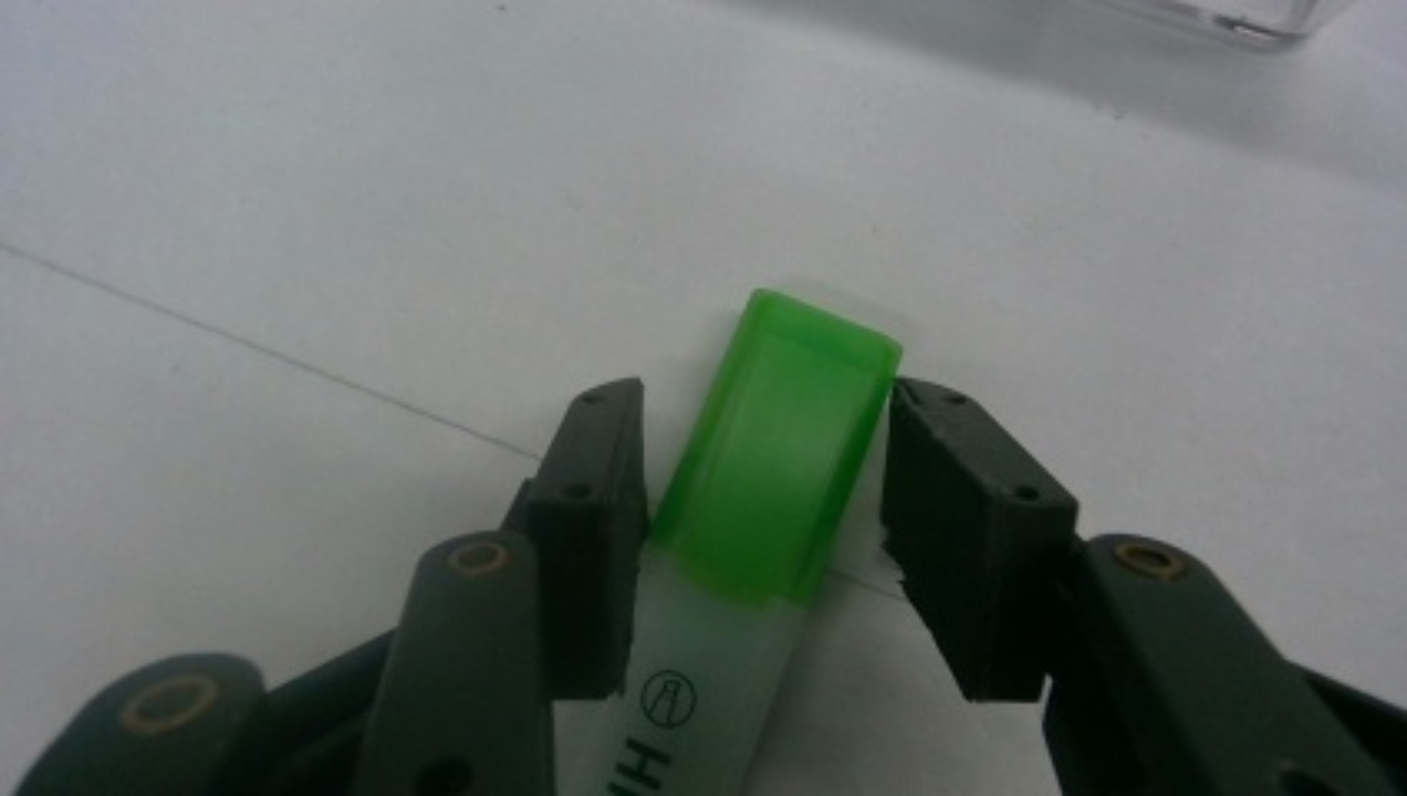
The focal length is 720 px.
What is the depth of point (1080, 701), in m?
0.064
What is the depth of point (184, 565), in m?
0.107
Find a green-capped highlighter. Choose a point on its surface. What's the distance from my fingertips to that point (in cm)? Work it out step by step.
Where the fingertips would meet: at (759, 439), depth: about 11.2 cm
Green-capped highlighter: at (735, 555), depth: about 9.3 cm
Forward = object depth - fingertip depth = 9.3 - 11.2 = -1.9 cm
Right of the fingertips: about -0.5 cm
Down from the fingertips: about 1.4 cm
Distance = sqrt(forward^2 + right^2 + down^2) = sqrt((-1.9)^2 + (-0.5)^2 + 1.4^2) = 2.4 cm
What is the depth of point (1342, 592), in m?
0.108
